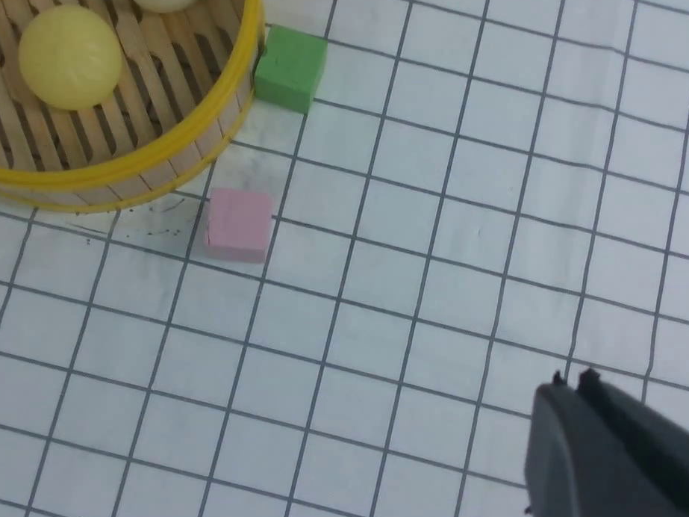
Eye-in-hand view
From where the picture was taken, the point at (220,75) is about 366 millimetres away.
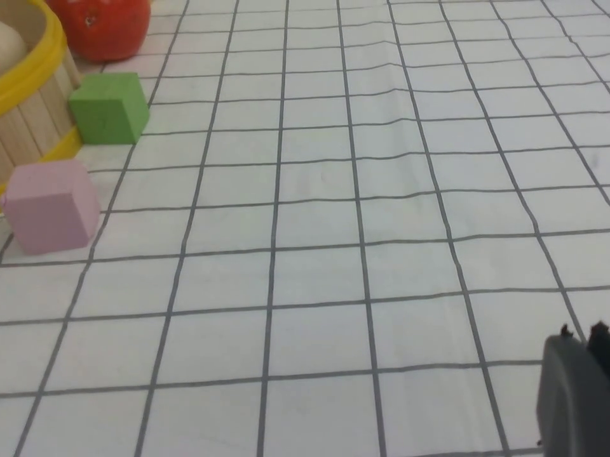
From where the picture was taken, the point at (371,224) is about 326 millimetres away.
